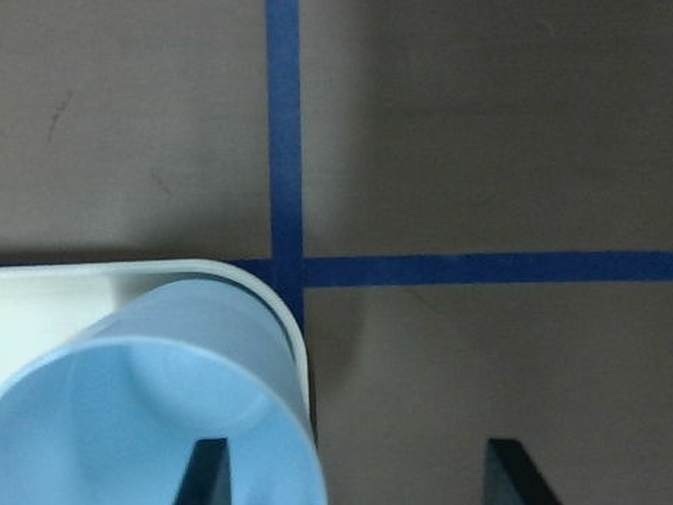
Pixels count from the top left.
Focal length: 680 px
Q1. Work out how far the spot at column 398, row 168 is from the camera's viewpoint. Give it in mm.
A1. 210

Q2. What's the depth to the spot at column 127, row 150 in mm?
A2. 205

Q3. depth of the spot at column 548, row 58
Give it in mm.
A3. 204

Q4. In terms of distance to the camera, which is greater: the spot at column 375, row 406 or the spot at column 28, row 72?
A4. spot at column 375, row 406

